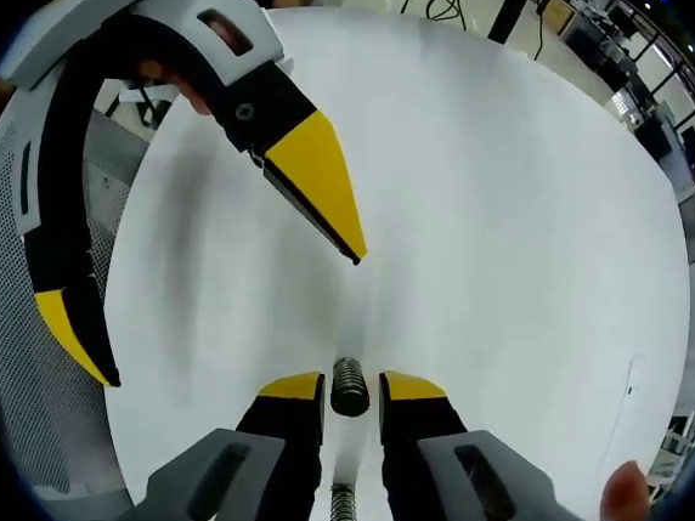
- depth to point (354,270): 0.152 m
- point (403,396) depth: 0.081 m
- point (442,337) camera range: 0.145 m
